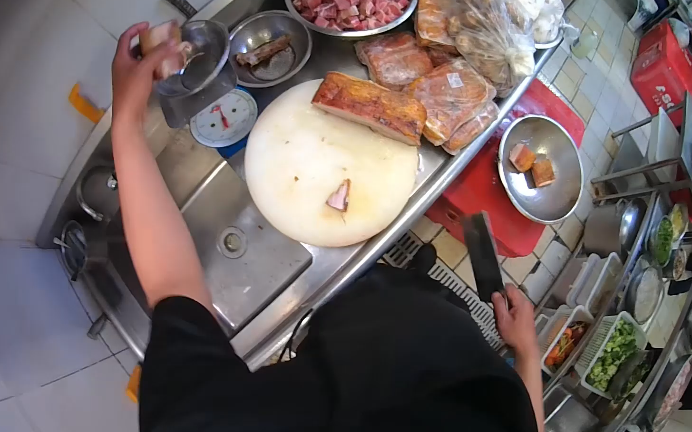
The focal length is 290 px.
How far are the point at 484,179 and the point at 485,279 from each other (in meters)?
0.507

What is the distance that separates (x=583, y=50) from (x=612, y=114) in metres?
0.551

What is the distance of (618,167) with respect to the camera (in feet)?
3.985

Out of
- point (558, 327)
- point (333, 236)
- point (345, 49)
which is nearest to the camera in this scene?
point (333, 236)

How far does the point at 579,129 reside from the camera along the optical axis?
0.898 meters

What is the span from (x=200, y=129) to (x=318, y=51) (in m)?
0.395

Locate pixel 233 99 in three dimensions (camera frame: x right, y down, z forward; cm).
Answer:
(-24.7, -24.6, 56.9)

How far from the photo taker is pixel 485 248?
0.523 metres

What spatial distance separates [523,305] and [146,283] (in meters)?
0.607

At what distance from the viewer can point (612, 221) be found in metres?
1.044

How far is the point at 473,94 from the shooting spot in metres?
0.563

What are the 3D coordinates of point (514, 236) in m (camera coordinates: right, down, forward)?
(0.591, 0.088, 0.913)

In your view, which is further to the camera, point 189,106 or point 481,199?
point 481,199

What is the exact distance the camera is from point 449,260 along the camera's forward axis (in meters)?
1.457

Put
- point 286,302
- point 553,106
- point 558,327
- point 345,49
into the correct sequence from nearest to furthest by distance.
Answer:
point 286,302
point 345,49
point 553,106
point 558,327

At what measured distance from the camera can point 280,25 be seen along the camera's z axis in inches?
23.91

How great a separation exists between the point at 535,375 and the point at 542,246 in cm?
134.1

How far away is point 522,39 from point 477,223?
1.329ft

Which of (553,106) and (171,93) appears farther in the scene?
(553,106)

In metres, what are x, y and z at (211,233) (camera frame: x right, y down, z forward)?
(-0.555, 0.085, 1.125)

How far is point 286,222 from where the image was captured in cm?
59.6

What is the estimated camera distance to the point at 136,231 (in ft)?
1.010

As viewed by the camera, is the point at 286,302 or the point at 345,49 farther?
the point at 345,49
